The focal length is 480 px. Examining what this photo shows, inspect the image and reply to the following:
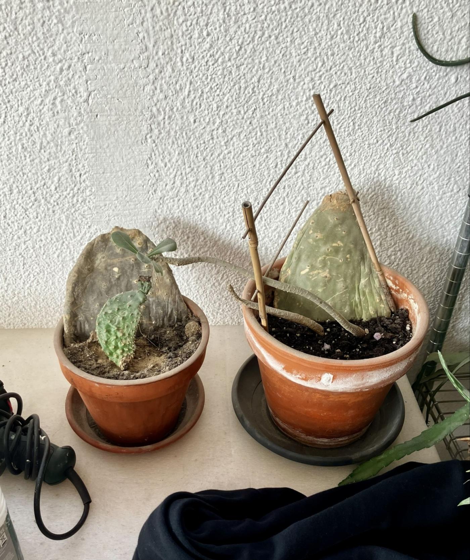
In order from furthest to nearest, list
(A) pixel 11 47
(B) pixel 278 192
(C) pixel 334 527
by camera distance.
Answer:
(B) pixel 278 192 > (A) pixel 11 47 > (C) pixel 334 527

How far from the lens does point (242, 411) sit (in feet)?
2.61

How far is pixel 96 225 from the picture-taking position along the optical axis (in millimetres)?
843

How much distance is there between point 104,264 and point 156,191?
0.50 ft

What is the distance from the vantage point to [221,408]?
833mm

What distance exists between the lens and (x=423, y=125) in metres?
0.78

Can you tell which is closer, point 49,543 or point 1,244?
point 49,543

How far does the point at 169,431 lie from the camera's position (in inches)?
30.6

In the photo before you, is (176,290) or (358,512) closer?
(358,512)

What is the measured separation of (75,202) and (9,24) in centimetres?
27

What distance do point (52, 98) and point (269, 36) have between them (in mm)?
330

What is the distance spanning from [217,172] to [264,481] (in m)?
0.49

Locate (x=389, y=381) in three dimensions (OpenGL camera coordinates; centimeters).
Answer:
(21, -14, -66)

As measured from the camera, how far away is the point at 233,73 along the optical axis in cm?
72

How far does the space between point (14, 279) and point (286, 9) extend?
652 mm

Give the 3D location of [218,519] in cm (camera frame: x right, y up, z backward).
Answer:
(-2, -30, -60)

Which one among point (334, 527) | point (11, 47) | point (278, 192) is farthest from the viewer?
point (278, 192)

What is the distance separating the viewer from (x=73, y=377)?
67cm

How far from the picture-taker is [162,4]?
2.17 ft

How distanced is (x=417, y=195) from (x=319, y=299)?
312 millimetres

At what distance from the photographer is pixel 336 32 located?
0.70 meters

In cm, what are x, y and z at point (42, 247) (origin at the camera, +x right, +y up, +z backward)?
(-34, 6, -86)
